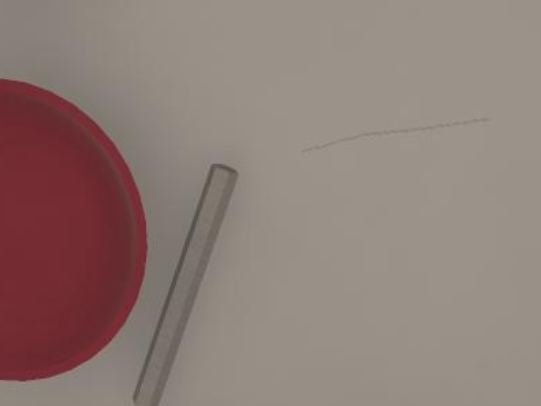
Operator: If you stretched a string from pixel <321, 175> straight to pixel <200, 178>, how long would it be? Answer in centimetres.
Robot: Roughly 3.6 centimeters.
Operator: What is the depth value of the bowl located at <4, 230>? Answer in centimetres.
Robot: Roughly 24.3 centimeters.
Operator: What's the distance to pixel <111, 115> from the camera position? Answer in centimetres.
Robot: Roughly 23.5 centimeters.
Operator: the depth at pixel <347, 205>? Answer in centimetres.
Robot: Roughly 22.7 centimeters.
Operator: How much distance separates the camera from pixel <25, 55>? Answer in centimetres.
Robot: Roughly 23.6 centimeters.
